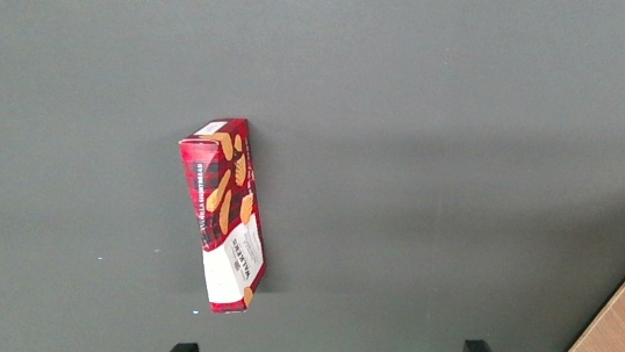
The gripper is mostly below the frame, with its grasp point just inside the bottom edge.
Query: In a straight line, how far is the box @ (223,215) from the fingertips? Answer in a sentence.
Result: The gap between the jaw tips and the box @ (223,215) is about 15.0 in.
